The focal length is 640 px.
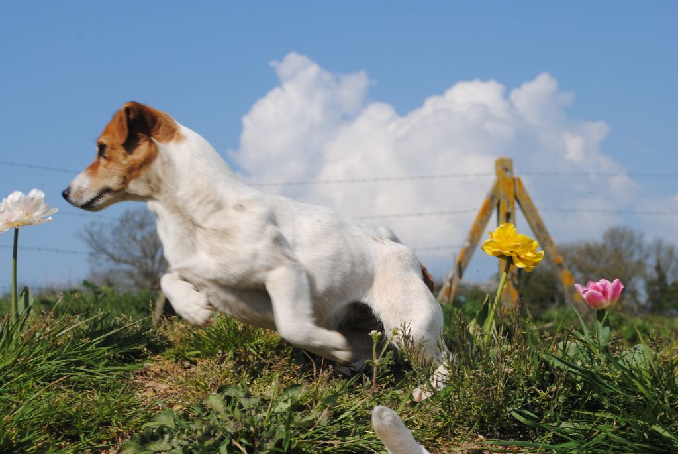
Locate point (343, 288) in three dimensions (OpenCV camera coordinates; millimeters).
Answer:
(28, 351, 3660)

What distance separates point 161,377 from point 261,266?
4.25 ft

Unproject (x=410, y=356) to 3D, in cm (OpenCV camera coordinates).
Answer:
(37, 67, 334)

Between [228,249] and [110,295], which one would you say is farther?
[110,295]

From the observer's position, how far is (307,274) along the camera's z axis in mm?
3549

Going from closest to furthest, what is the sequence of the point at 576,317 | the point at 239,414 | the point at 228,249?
the point at 239,414
the point at 228,249
the point at 576,317

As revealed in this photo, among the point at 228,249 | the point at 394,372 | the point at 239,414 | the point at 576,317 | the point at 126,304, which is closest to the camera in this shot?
the point at 239,414

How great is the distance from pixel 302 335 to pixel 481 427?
3.41 feet

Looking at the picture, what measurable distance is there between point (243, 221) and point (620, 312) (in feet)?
34.1

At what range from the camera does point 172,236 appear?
3.59 meters

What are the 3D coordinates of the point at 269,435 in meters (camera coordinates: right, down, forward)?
(-0.30, 0.90, 2.77)

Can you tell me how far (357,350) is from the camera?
4.05 meters

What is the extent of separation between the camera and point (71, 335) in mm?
4289

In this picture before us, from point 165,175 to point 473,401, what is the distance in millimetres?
2021

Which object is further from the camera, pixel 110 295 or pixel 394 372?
pixel 110 295

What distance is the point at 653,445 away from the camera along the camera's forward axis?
2973mm

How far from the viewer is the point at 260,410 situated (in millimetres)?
2969

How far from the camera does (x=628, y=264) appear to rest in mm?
22656

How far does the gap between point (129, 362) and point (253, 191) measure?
1.65 meters

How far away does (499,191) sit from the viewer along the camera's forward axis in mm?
9961

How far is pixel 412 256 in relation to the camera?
394cm

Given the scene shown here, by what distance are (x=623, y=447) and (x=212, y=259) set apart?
222cm

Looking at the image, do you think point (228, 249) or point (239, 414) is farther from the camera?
point (228, 249)
